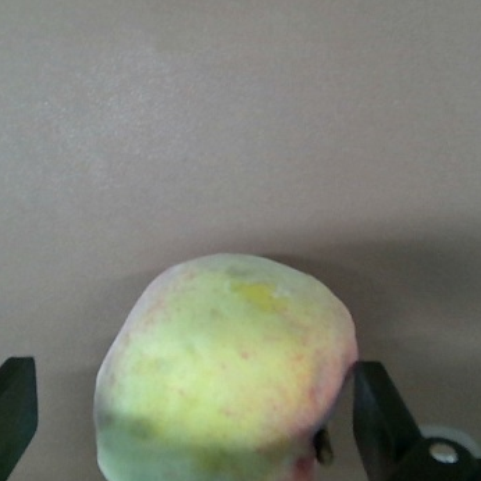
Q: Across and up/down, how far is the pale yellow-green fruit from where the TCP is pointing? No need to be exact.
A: 0 in to the right / 1 in up
